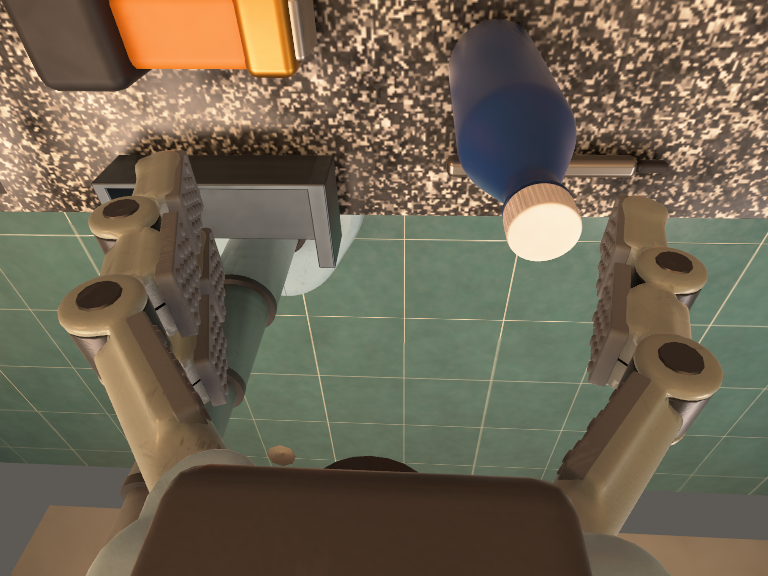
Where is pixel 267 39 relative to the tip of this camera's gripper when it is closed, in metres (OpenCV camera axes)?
(-0.081, -0.140, 0.167)

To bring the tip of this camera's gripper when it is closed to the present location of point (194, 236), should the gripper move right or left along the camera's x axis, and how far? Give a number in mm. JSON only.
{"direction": "left", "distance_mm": 54}

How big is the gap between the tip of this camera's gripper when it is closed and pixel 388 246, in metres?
1.490

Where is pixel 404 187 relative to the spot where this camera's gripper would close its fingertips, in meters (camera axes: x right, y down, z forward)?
(0.013, -0.073, 0.304)

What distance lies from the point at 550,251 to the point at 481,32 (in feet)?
0.648

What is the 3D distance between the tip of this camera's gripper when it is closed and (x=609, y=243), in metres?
0.057

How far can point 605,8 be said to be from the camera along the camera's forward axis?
0.341 m

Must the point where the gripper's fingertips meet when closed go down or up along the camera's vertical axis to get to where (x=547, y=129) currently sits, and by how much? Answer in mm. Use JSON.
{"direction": "up", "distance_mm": 58}

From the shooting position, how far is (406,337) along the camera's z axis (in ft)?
6.354

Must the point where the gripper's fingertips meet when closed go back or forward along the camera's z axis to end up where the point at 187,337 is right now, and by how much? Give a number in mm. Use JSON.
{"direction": "back", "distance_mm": 29}

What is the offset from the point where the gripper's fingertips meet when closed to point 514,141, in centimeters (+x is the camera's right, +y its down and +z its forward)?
(5.8, -5.1, 9.2)

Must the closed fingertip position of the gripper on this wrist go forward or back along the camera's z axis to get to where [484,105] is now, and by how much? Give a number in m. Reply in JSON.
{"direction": "forward", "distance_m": 0.111}

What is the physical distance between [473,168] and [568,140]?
0.050 meters

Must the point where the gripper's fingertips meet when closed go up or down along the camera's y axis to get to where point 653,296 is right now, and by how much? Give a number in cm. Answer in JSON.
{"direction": "down", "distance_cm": 2.3}

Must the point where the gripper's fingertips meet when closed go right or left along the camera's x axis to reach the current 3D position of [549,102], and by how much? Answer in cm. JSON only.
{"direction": "right", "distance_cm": 7.9}

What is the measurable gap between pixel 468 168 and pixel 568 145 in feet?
0.174

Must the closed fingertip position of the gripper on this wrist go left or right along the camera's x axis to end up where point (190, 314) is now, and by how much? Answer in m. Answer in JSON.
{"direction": "left", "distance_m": 0.047}

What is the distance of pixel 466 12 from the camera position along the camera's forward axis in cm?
34.8

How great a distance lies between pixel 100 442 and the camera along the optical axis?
8.779ft

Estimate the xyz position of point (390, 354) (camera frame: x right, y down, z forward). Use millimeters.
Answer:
(27, 279, 2014)
